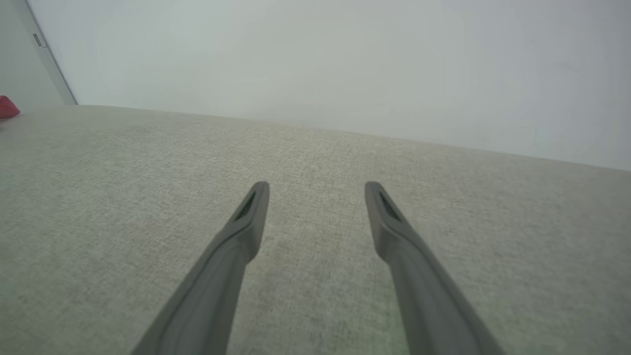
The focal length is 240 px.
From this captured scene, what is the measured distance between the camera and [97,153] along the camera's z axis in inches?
9.00

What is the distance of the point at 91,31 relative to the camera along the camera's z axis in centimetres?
58.0

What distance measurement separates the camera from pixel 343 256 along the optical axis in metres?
0.126

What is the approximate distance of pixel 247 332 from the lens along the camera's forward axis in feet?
0.314

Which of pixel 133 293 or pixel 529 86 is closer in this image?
pixel 133 293

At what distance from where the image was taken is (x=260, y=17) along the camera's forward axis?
0.442 m

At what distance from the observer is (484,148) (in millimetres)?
434

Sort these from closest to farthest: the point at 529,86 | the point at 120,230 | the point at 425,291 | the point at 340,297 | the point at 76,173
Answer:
the point at 425,291 → the point at 340,297 → the point at 120,230 → the point at 76,173 → the point at 529,86

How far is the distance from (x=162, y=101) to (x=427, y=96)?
63.8 centimetres

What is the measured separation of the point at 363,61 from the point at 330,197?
1.136ft

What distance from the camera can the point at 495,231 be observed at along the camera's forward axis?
14.2cm

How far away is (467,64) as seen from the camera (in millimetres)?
380

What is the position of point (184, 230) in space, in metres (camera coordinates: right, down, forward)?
(-0.077, 0.033, 0.141)

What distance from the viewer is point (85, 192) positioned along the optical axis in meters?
0.173

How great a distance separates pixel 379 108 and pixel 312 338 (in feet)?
1.416

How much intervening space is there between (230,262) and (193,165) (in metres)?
0.159

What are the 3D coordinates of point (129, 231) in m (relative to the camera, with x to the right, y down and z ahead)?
(-0.111, 0.034, 0.140)

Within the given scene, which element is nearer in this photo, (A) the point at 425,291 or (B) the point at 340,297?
(A) the point at 425,291

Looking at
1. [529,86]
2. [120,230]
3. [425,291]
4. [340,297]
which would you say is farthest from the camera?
[529,86]

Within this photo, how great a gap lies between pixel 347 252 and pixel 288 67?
434 mm

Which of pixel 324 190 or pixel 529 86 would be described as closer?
pixel 324 190

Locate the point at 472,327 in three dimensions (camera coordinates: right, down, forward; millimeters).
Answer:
(36, 35, 53)

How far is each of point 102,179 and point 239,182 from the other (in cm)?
11.4
